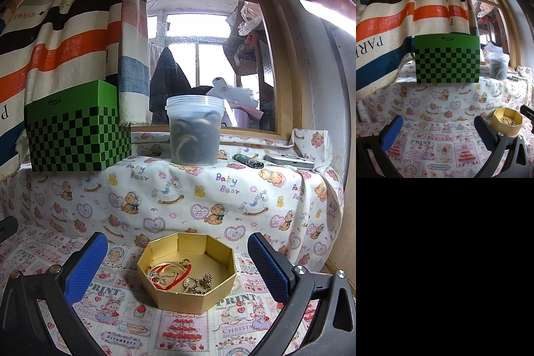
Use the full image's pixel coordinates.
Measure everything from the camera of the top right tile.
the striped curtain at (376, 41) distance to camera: 159 millimeters
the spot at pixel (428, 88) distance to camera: 245 millimeters
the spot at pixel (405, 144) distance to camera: 162 millimeters
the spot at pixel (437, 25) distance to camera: 260 millimeters
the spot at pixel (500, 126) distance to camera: 195 millimeters
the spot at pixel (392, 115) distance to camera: 267 millimeters
